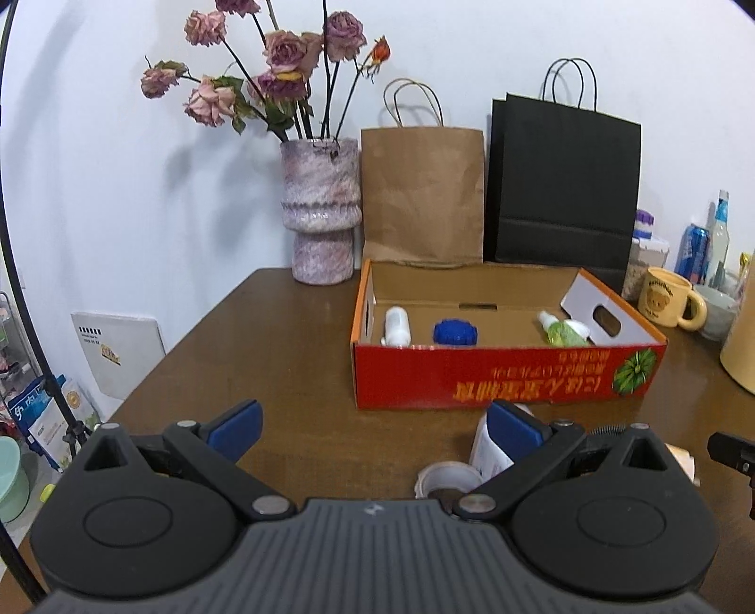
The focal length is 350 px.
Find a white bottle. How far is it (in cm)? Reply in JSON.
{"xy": [397, 325], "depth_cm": 40.1}
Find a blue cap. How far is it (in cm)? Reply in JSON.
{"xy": [456, 332], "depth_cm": 40.7}
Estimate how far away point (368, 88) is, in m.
0.532
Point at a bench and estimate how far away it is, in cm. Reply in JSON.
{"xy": [283, 359], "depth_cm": 38.7}
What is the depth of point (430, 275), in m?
0.490
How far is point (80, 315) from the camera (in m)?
0.825
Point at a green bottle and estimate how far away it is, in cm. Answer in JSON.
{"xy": [562, 332], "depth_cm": 38.4}
